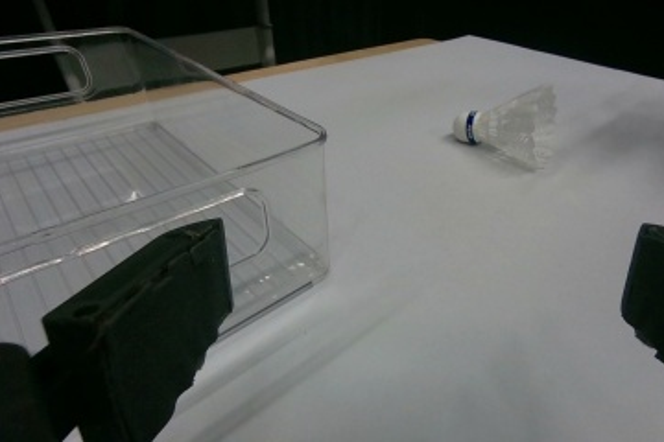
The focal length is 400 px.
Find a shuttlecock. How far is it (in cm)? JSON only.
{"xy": [509, 124], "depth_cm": 30.3}
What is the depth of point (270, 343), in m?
0.171
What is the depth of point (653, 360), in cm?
17.3
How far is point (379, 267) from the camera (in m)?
0.212
